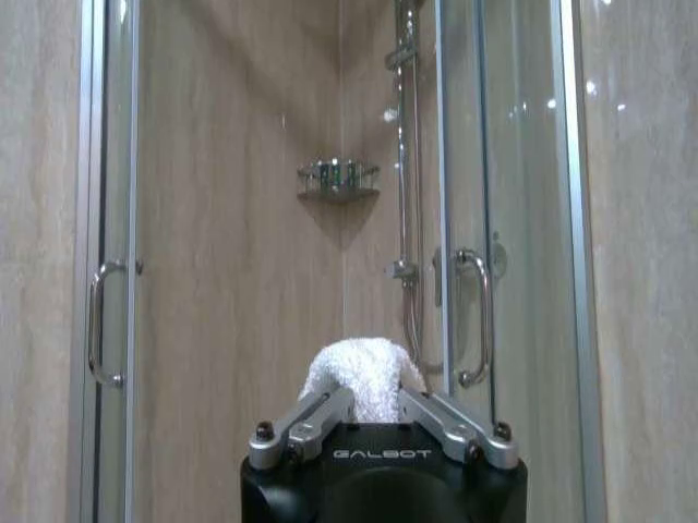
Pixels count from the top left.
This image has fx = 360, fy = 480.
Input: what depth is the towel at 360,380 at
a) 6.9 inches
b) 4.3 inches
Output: a
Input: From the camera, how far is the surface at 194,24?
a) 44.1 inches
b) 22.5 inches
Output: a
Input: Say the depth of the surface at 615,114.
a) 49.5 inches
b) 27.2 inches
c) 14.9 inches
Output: b
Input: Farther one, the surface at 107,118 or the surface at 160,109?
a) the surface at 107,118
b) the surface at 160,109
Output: b
